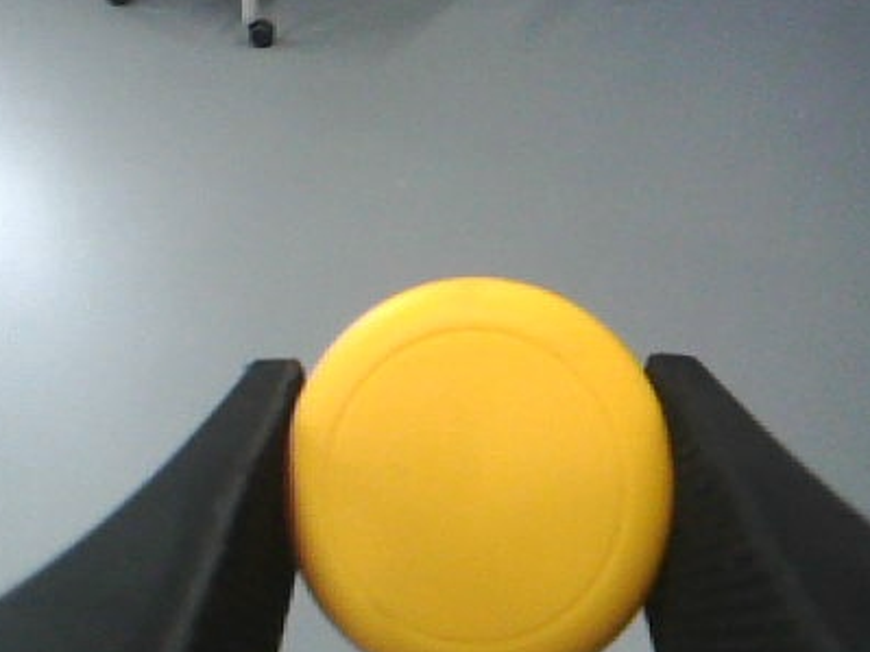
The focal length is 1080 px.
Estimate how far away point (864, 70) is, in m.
2.038
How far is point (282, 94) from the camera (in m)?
2.107
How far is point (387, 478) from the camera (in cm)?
9.8
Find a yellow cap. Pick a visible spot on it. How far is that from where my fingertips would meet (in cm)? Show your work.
Where the fingertips would meet: at (471, 438), depth ≈ 12.0 cm
Yellow cap: at (480, 454), depth ≈ 9.8 cm
Ahead = object depth - fingertip depth = 9.8 - 12.0 = -2.2 cm
Right of the fingertips ≈ 0.1 cm
Down from the fingertips ≈ -0.4 cm
Total distance = √(ahead² + right² + down²) = √((-2.2)² + 0.1² + (-0.4)²) = 2.2 cm
